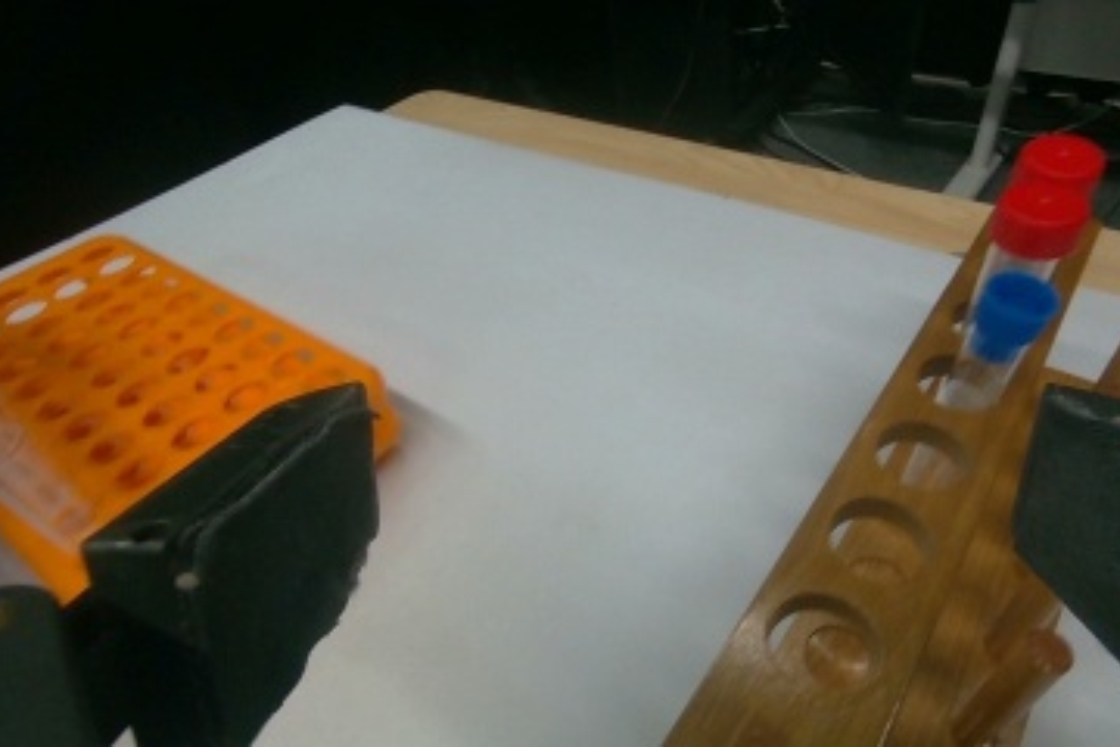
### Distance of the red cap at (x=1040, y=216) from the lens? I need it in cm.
16.7 centimeters

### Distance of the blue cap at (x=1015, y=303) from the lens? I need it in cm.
15.8 centimeters

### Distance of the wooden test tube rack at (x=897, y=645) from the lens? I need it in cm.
13.8 centimeters

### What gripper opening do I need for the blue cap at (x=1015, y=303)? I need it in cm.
1.5 centimeters

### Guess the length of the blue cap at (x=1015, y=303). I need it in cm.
2.2 centimeters

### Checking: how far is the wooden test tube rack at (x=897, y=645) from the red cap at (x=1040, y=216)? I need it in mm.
110 millimeters

